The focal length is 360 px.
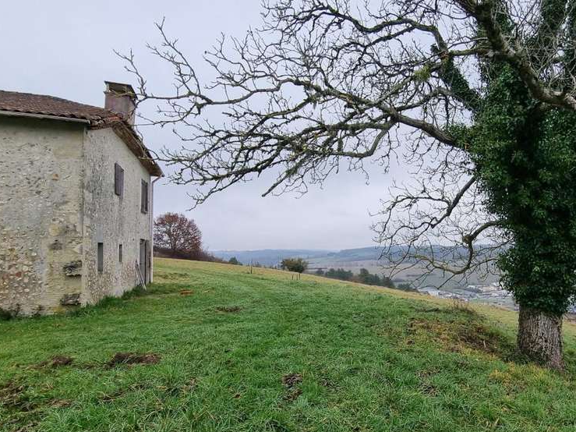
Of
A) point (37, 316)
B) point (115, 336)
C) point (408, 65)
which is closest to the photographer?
point (408, 65)

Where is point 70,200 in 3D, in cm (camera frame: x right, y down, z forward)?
(-598, -43, 1178)

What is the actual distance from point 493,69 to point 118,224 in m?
13.5

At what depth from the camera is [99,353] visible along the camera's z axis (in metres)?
6.85

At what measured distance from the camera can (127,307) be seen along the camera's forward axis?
12603 millimetres

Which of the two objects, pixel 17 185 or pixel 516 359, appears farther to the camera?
pixel 17 185

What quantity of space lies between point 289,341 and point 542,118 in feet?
22.0

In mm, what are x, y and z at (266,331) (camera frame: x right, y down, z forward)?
(-382, 2563, 8150)

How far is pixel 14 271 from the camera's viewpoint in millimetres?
11475

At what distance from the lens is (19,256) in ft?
37.9

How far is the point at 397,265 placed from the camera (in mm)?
8290

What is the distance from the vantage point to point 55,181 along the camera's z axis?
11820 mm

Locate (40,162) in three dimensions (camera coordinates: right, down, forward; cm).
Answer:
(-675, -149, 1187)

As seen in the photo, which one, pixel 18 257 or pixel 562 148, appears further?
pixel 18 257

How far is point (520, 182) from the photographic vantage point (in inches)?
265

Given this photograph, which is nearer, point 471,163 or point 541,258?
point 541,258

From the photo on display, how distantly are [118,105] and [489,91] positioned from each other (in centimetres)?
1416

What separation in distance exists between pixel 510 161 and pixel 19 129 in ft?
43.0

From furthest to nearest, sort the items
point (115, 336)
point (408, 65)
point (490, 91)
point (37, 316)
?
point (37, 316) → point (115, 336) → point (490, 91) → point (408, 65)

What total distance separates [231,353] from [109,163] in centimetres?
999

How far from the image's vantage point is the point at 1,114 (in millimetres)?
11565

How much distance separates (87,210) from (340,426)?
425 inches

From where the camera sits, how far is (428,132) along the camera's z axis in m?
8.04
